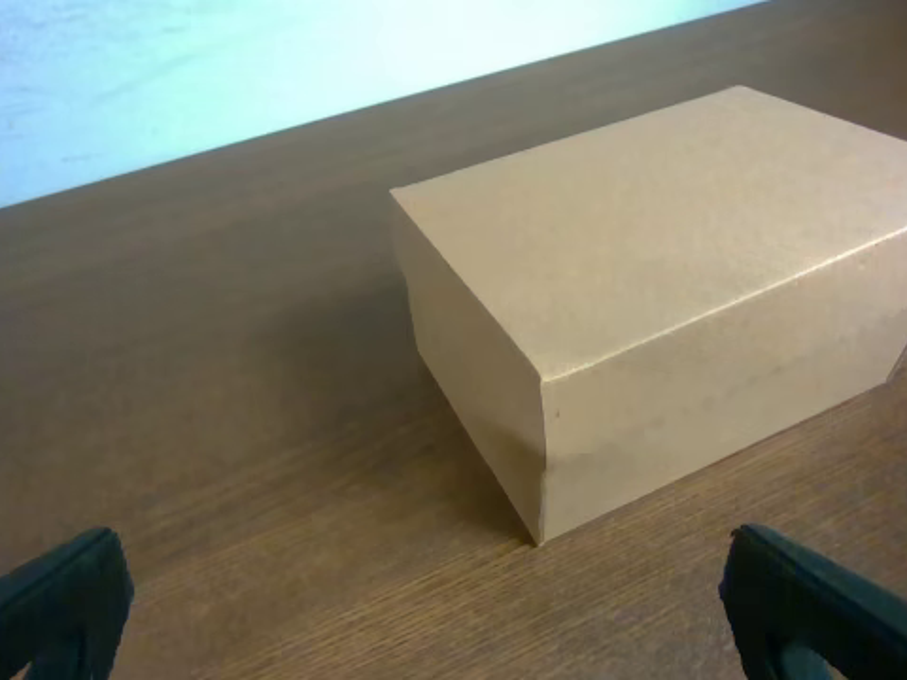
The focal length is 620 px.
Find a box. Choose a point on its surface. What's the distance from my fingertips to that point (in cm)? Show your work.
Where the fingertips would meet: at (427, 558), depth ≈ 9.5 cm
Box: at (679, 271), depth ≈ 21.0 cm
Ahead = object depth − fingertip depth = 21.0 − 9.5 = 11.5 cm
Right of the fingertips ≈ 8.5 cm
Down from the fingertips ≈ -5.8 cm
Total distance = √(ahead² + right² + down²) = √(11.5² + 8.5² + (-5.8)²) = 15.4 cm
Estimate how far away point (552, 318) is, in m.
0.200
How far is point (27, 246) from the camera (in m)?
0.477
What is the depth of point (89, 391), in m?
0.345
